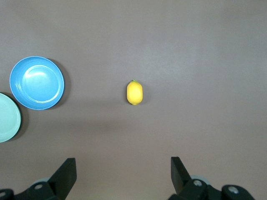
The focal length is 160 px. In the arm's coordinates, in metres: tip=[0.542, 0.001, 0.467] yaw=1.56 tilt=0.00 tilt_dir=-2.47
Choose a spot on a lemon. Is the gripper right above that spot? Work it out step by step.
Lemon: pixel (134, 92)
Going straight down, the gripper lands at: (130, 103)
Gap right in the image ≈ 0.015 m
Gap up in the image ≈ 0.041 m
Image right, in the arm's axes = (cos(yaw), sin(yaw)) = (cos(1.56), sin(1.56)) = (0.011, 1.000)
Image up, in the arm's axes = (-sin(yaw), cos(yaw)) = (-1.000, 0.011)
Move = gap right · image right + gap up · image up = 0.015 · (0.011, 1.000) + 0.041 · (-1.000, 0.011) = (-0.041, 0.015) m
Target = tip + move = (0.542, 0.001) + (-0.041, 0.015) = (0.501, 0.016) m
Length of the move = √((-0.041)² + 0.015²) = 0.044 m
Lined up (within 0.02 m)? 0.044 ≥ 0.02, so no
